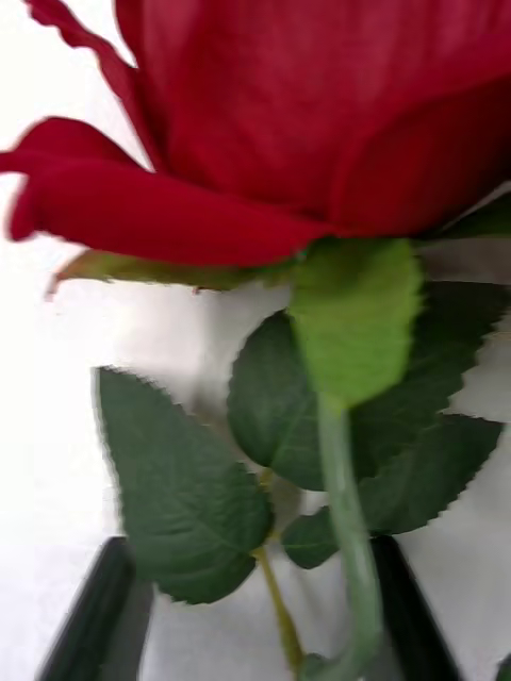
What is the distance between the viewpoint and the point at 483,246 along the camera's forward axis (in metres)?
0.100

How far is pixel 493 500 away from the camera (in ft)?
0.328

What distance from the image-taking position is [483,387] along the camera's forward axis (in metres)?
0.101

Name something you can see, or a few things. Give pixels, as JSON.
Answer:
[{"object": "green stem", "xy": [347, 512]}, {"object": "big red bloom", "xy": [299, 117]}]

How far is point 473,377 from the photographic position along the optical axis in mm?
101

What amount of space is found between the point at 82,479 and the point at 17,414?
0.024 metres

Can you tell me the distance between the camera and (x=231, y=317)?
103 mm

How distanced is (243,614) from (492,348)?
91 mm

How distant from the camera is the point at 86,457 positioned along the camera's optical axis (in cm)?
10.5

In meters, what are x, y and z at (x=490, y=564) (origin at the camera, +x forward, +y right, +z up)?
(0.101, 0.058, -0.055)

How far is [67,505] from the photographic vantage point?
104 mm

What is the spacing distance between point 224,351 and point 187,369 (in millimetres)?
10

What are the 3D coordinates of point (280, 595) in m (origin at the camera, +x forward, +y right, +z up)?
(0.105, 0.007, -0.064)

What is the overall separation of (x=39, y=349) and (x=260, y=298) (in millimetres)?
57

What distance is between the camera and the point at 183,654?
0.347 feet
